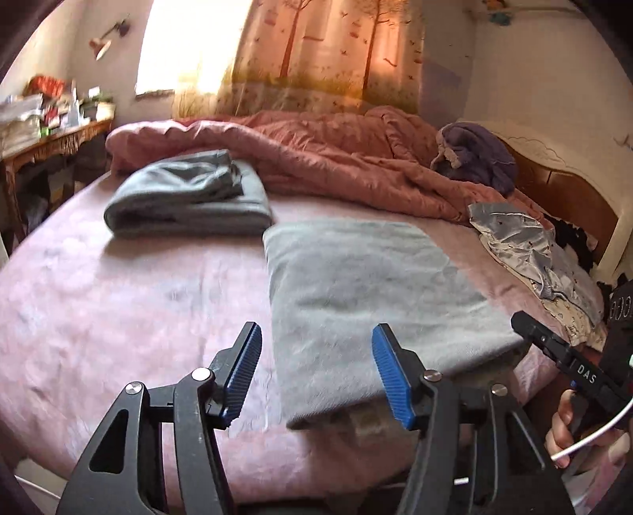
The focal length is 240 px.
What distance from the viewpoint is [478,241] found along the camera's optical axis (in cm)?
55.4

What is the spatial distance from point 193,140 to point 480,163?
0.99m

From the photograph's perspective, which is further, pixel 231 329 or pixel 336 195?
pixel 336 195

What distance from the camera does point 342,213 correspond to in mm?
531

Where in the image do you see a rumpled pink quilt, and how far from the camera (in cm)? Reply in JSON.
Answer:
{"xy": [336, 159], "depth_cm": 61.3}

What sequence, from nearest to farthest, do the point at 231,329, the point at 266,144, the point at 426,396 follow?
the point at 426,396 < the point at 231,329 < the point at 266,144

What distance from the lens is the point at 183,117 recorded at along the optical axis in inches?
40.26

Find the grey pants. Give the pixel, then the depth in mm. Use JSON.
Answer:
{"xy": [356, 285], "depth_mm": 208}

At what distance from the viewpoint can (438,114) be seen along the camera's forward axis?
1347mm

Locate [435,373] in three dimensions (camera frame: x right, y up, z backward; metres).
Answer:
(0.043, -0.039, -0.073)

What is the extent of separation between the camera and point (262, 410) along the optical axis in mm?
168

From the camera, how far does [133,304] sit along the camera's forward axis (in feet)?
0.72

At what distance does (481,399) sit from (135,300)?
315 mm

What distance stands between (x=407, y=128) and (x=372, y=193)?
575 millimetres

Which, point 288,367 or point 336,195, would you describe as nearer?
point 288,367

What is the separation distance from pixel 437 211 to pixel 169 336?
2.231 ft

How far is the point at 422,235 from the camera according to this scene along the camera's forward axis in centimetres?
29.4

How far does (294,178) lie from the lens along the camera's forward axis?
22.24 inches

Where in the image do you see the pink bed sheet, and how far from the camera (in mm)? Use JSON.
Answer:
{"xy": [131, 301], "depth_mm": 223}

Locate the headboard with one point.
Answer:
[566, 190]

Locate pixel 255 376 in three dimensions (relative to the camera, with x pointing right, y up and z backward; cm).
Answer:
(-5.2, -9.8, -19.3)
